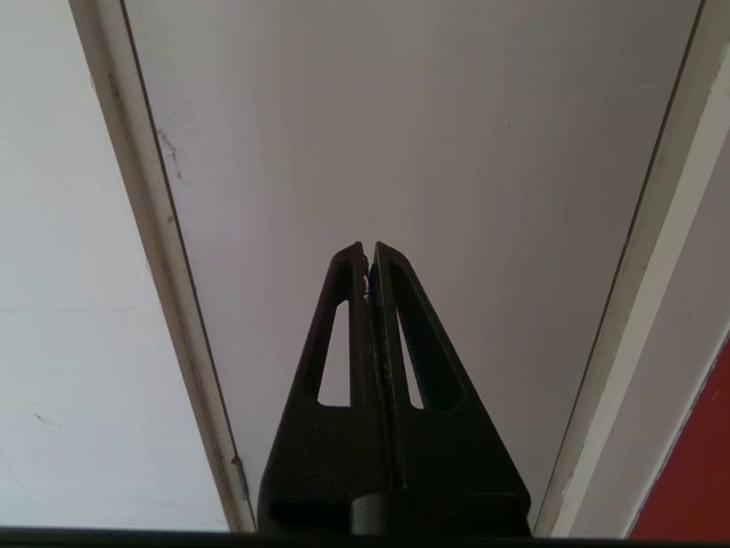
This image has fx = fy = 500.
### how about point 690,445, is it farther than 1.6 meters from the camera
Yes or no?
No.

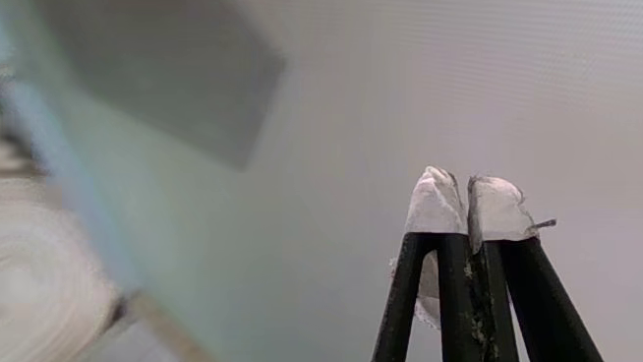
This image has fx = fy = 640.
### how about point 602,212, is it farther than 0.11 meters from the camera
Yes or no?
Yes.

